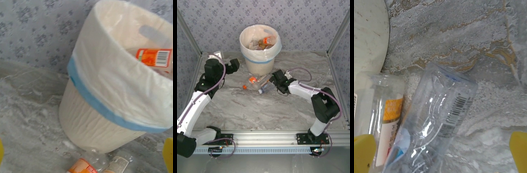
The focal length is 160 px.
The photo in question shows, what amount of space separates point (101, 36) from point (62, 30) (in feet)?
0.899

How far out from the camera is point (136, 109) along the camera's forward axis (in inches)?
9.76

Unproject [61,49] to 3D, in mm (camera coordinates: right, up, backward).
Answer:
(-81, 122, -522)

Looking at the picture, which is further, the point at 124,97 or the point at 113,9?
the point at 113,9

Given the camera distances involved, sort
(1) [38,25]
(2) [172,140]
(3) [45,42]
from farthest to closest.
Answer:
(3) [45,42]
(1) [38,25]
(2) [172,140]

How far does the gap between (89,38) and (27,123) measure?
277 millimetres

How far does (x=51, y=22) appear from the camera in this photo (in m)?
0.452

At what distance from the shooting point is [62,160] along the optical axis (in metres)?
0.384

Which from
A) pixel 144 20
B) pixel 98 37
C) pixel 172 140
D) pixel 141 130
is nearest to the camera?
pixel 172 140

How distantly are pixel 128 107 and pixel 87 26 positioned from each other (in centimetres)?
15.0

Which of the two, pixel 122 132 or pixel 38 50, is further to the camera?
pixel 38 50

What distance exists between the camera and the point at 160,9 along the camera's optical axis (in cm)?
45.2

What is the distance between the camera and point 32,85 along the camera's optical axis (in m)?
0.491

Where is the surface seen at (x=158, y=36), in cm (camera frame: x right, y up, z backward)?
(18.0, 12.7, -41.1)

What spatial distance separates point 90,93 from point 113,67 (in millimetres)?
76

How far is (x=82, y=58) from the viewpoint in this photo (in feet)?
0.934

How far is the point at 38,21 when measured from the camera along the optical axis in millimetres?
445

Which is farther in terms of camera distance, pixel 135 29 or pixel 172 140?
pixel 135 29

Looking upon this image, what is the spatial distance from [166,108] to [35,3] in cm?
39.2

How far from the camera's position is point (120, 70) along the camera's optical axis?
0.734 ft

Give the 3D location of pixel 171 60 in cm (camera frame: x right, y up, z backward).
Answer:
(18.8, 5.7, -36.2)

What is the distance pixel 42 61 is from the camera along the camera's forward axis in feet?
1.809

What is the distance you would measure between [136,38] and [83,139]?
29.5 centimetres
